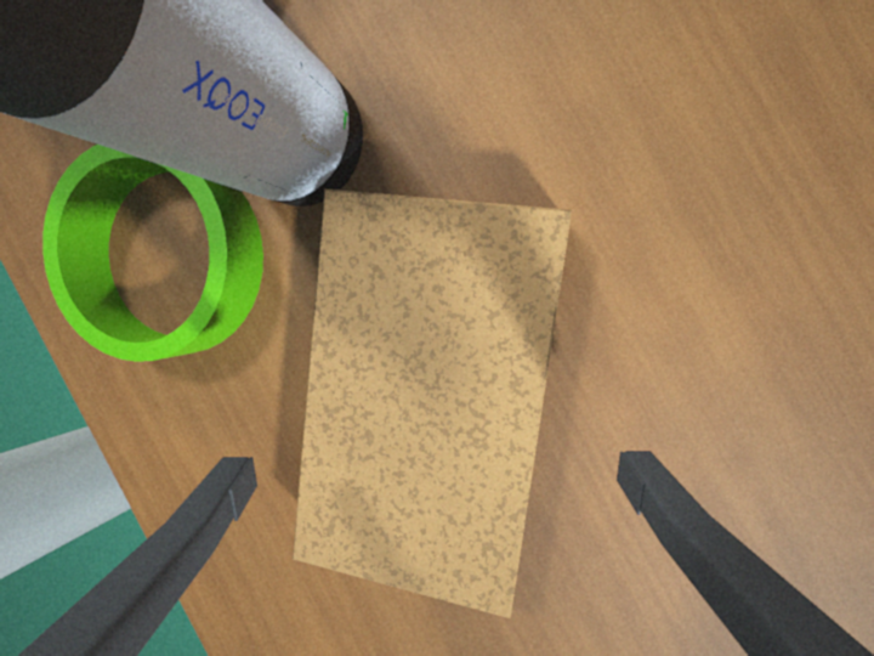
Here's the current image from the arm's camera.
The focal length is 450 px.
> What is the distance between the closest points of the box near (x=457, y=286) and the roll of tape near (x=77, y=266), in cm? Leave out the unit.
4.0
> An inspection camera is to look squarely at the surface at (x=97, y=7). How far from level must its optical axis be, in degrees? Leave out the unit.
0
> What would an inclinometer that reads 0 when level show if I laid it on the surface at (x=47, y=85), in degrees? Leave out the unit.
90
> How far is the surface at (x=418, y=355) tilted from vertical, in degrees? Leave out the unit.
90
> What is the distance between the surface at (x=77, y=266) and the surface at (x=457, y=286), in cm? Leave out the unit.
17.6
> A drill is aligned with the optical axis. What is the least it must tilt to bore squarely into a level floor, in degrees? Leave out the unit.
14
